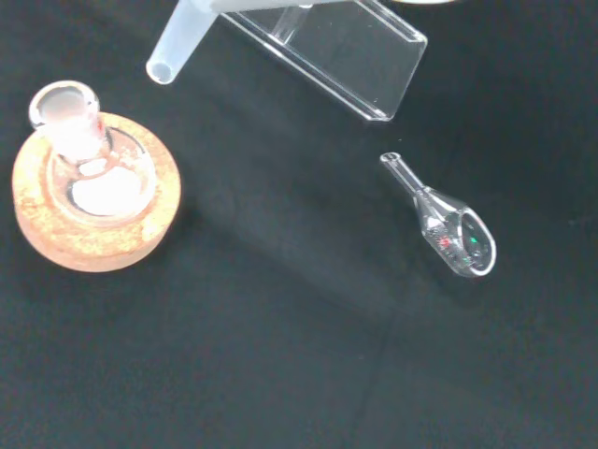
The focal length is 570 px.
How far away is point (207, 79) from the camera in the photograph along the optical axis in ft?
1.212

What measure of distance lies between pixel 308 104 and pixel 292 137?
3.2cm

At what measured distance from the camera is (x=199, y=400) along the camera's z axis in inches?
11.76

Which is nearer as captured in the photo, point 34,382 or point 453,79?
point 34,382

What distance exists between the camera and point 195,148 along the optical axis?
1.144ft

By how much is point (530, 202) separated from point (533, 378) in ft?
0.454

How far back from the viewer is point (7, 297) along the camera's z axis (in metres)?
0.279

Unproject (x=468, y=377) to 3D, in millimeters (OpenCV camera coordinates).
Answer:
(108, 99, 373)

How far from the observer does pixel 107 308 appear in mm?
296

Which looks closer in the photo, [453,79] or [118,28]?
[118,28]

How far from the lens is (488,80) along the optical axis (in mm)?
484

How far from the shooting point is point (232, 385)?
0.308 m

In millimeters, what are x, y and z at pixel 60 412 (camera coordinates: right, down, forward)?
(-114, 88, 271)

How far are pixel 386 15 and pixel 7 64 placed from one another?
0.922 ft

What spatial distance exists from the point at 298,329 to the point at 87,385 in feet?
0.385

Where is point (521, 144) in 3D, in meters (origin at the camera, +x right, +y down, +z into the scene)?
(0.181, -0.067, 0.474)

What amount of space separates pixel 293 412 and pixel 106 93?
213mm

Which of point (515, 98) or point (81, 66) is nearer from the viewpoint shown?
point (81, 66)

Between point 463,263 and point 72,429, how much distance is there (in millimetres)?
259

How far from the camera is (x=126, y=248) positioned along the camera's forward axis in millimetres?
270

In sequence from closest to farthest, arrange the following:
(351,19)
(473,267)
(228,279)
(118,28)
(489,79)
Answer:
1. (228,279)
2. (118,28)
3. (473,267)
4. (351,19)
5. (489,79)

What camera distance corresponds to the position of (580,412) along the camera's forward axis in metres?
0.401

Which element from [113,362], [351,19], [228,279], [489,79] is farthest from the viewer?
[489,79]
